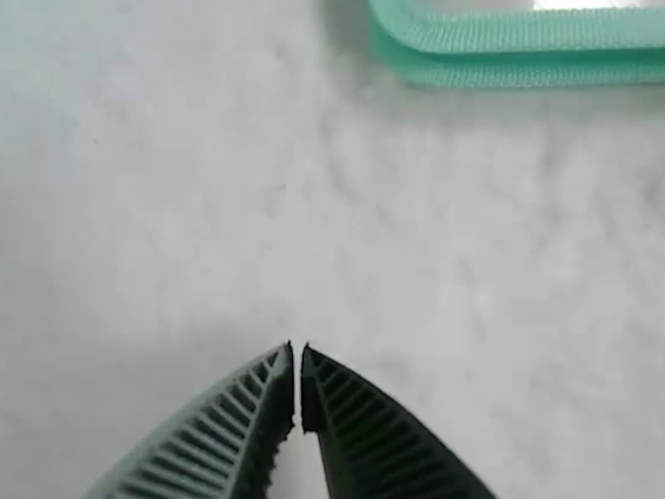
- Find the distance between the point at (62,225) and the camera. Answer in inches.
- 8.6 inches or so.
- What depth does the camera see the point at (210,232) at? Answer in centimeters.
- The depth is 21.8 centimeters.
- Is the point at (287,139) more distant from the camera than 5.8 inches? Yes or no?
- Yes
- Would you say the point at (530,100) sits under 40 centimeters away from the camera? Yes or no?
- Yes
